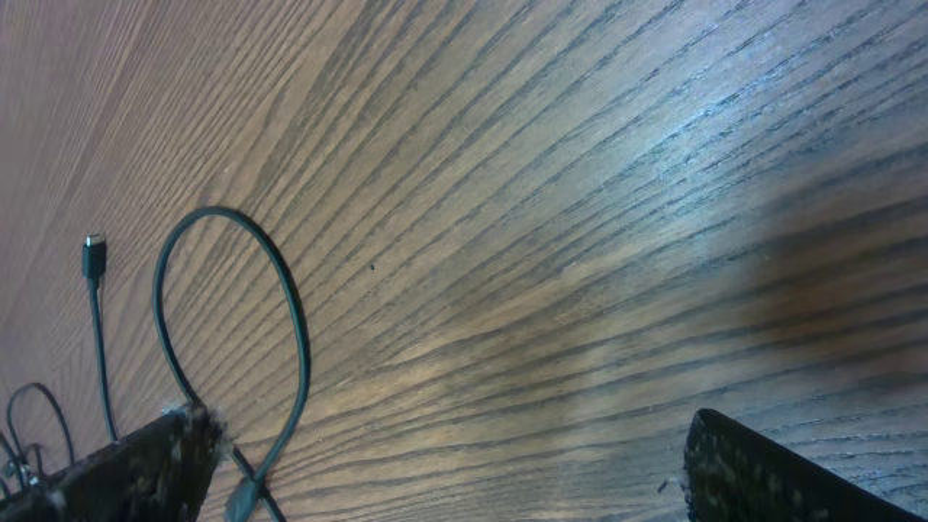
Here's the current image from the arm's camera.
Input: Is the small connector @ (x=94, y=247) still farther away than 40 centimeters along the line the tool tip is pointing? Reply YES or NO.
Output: NO
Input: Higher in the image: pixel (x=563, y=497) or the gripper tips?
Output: the gripper tips
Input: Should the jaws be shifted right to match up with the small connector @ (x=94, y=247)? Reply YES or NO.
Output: NO
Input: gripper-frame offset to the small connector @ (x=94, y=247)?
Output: 23.9 centimeters to the left, 4.8 centimeters down, 20.6 centimeters forward
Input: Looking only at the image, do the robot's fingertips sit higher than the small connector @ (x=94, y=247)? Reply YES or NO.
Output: NO
